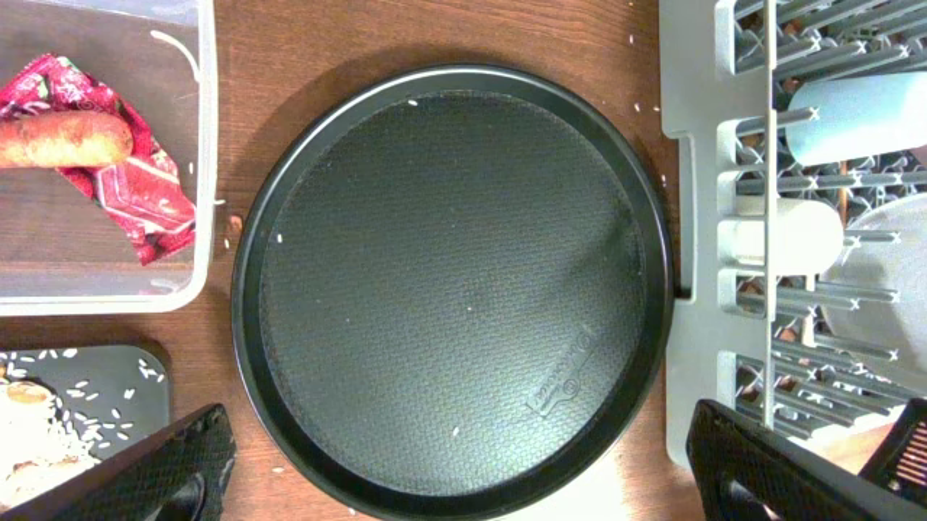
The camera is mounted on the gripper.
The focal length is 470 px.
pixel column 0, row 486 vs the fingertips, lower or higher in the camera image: lower
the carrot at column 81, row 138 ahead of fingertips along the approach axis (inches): 7.8
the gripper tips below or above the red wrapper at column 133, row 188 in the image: below
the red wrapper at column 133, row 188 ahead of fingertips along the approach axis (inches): 8.3
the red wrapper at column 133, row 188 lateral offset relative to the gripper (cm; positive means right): -20.8
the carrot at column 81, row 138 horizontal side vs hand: left
